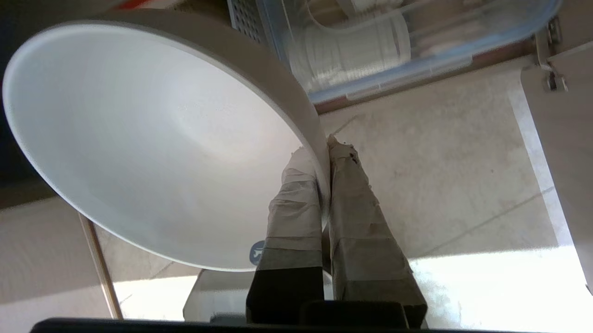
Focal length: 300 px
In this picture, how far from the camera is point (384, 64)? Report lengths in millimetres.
About 351 millimetres.
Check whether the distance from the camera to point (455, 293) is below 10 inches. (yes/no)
No.
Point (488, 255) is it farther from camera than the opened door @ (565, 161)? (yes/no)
Yes.
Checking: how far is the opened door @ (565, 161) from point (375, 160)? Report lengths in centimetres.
Approximately 32.2 centimetres.
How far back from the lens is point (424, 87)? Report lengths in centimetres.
50.8 centimetres.
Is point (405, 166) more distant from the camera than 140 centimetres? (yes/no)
No.
